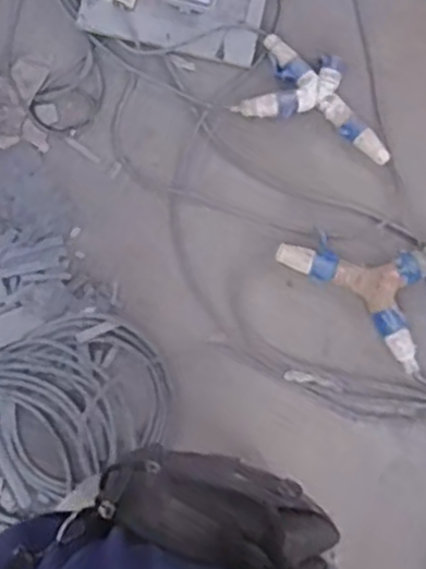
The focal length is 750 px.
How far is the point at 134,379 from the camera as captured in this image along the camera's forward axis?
1.455m

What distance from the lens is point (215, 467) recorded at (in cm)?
61.5

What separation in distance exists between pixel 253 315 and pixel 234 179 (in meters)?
0.282

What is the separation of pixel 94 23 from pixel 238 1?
32.2 centimetres

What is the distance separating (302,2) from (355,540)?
3.602 ft

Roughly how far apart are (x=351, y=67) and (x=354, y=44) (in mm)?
69

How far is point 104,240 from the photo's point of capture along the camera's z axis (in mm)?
1532

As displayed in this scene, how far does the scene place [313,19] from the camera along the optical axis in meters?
1.608

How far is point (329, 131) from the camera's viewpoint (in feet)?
5.101

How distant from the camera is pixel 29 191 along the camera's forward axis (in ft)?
5.035

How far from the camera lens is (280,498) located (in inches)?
22.94

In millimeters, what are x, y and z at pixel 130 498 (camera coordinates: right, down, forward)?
(-56, 140, 555)

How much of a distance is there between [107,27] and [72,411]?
79.3 centimetres

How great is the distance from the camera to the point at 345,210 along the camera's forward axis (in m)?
1.512

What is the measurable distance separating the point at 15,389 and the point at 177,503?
3.246 ft

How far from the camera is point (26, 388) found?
4.810 feet

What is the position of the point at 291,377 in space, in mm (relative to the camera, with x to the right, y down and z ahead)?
(148, 165, 1464)

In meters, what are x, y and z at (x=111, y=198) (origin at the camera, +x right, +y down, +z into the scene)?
(-0.209, -0.180, 1.552)
